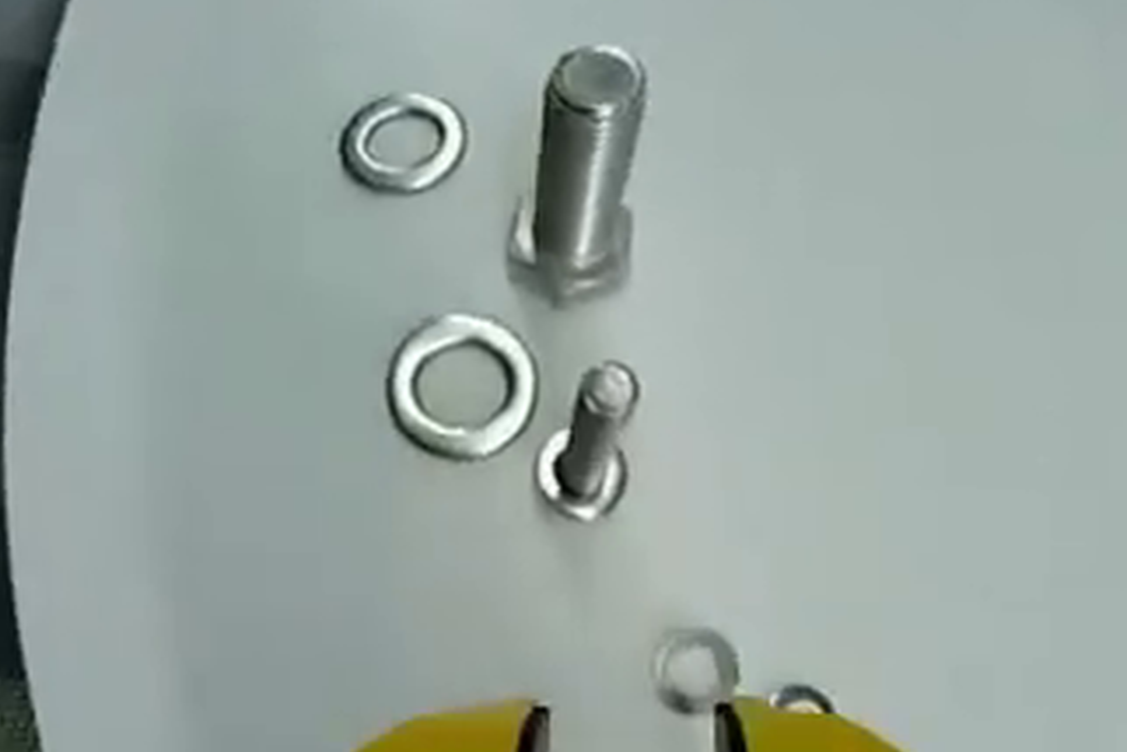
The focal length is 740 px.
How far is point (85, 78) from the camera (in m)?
0.204
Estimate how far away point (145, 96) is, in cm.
20.2
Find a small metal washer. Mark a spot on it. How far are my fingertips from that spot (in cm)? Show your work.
Where the fingertips would meet: pixel (656, 681), depth ≈ 12.8 cm
Small metal washer: pixel (442, 334), depth ≈ 17.8 cm
Forward = object depth - fingertip depth = 17.8 - 12.8 = 5.0 cm
Right of the fingertips ≈ -4.8 cm
Down from the fingertips ≈ -6.6 cm
Straight-line distance = √(forward² + right² + down²) = √(5.0² + (-4.8)² + (-6.6)²) = 9.6 cm
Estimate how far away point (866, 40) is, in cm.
24.3
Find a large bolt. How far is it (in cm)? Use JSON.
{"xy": [572, 222], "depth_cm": 16.1}
